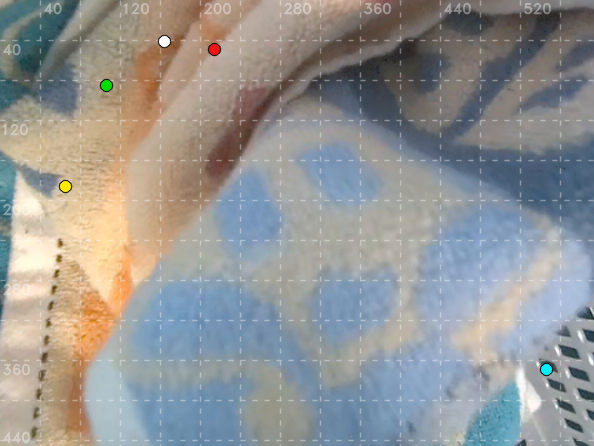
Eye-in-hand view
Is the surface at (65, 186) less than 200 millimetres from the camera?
Yes
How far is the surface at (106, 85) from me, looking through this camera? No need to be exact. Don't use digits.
One hundred eighteen millimetres
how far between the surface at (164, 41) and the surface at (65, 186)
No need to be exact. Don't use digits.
Forty-five millimetres
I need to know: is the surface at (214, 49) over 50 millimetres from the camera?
Yes
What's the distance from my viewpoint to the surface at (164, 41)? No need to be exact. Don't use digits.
One hundred fourteen millimetres
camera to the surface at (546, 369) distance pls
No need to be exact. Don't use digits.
Two hundred thirty-four millimetres
